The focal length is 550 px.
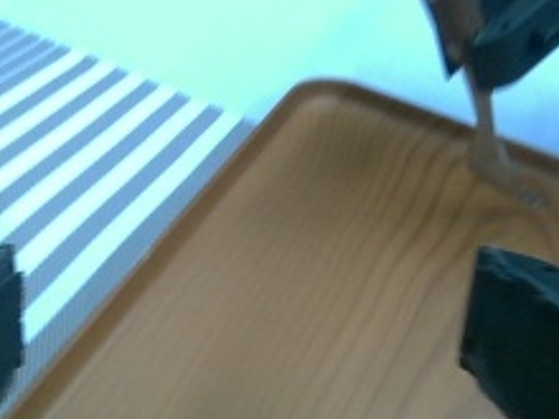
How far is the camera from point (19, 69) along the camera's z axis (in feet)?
1.069

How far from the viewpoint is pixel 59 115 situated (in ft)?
0.992

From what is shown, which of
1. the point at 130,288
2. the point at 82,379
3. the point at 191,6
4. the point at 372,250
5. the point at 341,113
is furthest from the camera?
the point at 191,6

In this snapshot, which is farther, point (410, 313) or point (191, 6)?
point (191, 6)

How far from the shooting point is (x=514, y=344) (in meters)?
0.086

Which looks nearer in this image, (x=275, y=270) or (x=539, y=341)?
(x=539, y=341)

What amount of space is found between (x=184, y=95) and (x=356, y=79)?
0.119 meters

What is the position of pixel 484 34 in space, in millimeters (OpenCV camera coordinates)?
(66, -58, 198)

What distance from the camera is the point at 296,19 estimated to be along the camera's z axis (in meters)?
0.438

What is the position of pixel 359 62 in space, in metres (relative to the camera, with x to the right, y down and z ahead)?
(0.053, -0.102, 0.403)

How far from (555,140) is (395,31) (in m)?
0.145

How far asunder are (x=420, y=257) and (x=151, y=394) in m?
0.143

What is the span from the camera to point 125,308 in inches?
8.39

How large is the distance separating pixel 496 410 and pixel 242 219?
131 mm

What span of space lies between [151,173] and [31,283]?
0.088 meters

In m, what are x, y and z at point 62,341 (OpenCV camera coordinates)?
(-0.085, 0.051, 0.203)

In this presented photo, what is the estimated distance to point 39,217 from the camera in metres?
0.245

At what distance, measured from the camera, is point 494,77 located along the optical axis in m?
0.202

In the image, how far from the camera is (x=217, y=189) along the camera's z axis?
269 mm

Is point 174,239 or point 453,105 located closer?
point 174,239

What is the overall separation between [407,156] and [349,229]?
77 millimetres

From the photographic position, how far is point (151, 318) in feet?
0.702

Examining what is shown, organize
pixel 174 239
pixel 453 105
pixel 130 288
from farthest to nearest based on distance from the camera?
1. pixel 453 105
2. pixel 174 239
3. pixel 130 288
